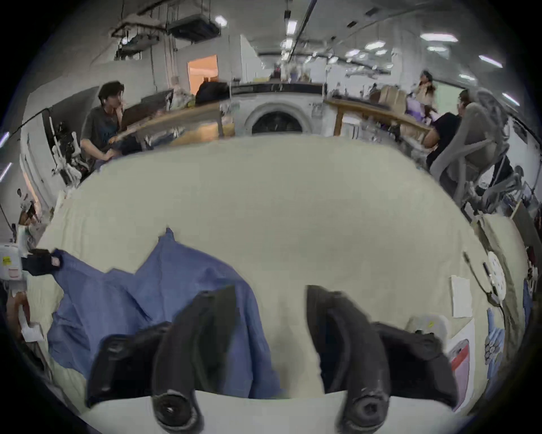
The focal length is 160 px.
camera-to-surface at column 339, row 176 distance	0.396 metres
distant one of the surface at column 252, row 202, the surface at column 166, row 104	the surface at column 166, row 104
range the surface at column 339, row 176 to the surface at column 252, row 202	0.247 metres
